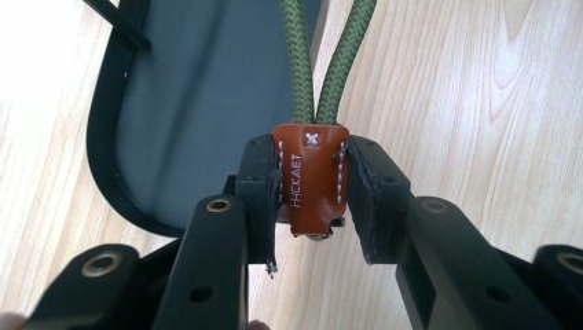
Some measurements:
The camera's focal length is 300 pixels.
<question>Determine whether the orange-brown tag is wider than 10 millimetres. (Y/N)</question>
<answer>Y</answer>
<question>Guess how far the orange-brown tag is from the lens. Report lengths in mm. No need to be exact.</question>
<answer>Approximately 94 millimetres</answer>
<question>How much length does the orange-brown tag have? Report lengths in mm. No need to be exact.</question>
<answer>Approximately 35 millimetres</answer>
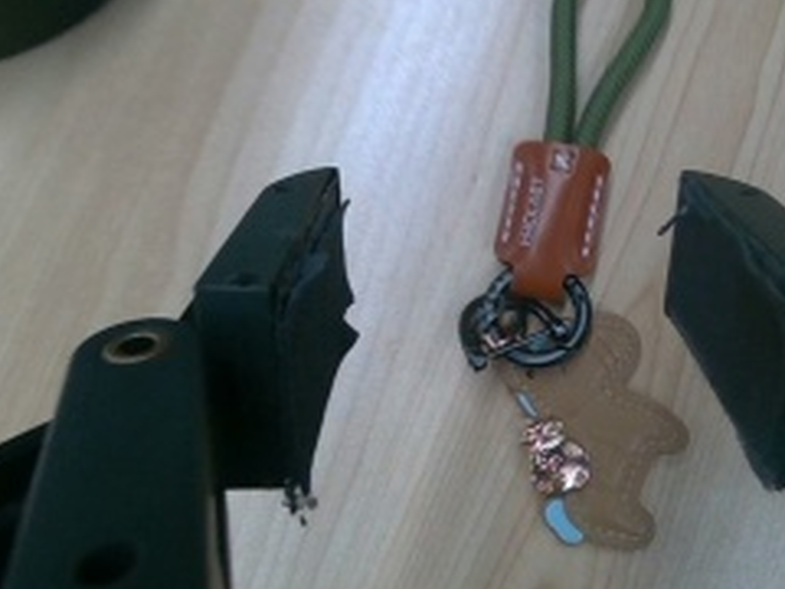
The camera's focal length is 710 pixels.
<question>Guess how far the brown leather tag at [626, 430] is from the lens. Report lengths in mm. No need to be exact.</question>
<answer>Approximately 185 millimetres</answer>
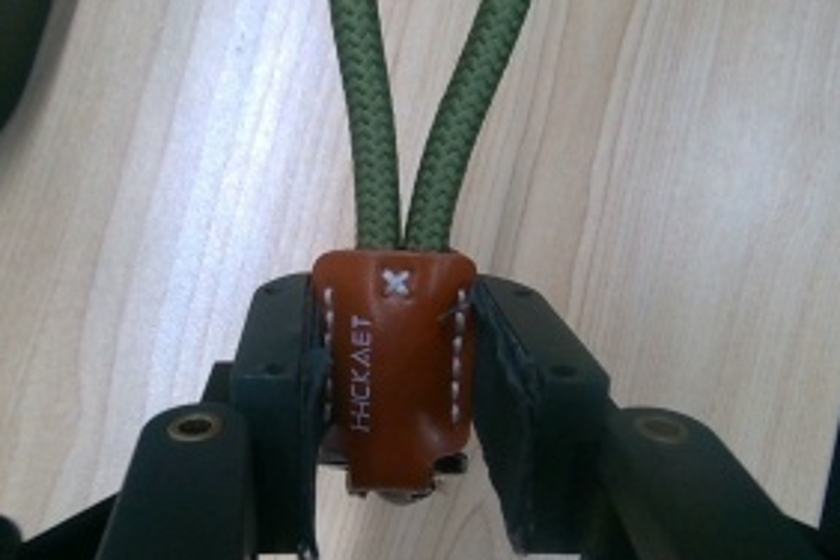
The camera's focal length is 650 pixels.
<question>Guess how far the orange-brown tag is from the lens. Report lengths in mm. No need to be exact.</question>
<answer>Approximately 94 millimetres</answer>
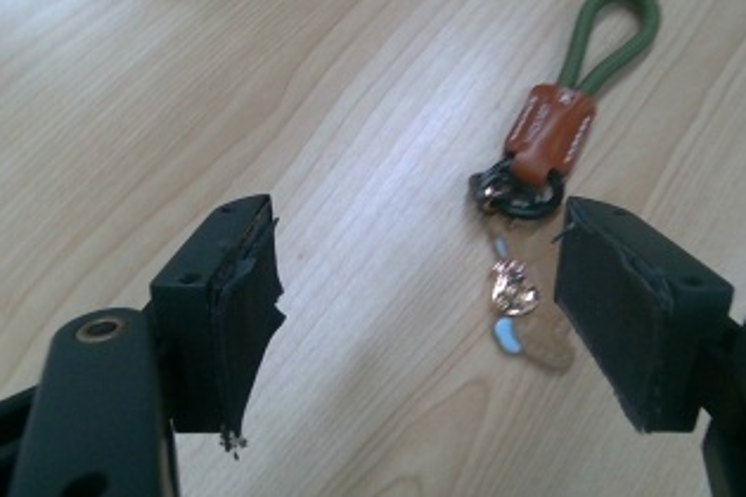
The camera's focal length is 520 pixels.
<question>Guess how far the orange-brown tag at [548, 136] is from the lens. Report lengths in mm. No need to be exact.</question>
<answer>Approximately 187 millimetres</answer>
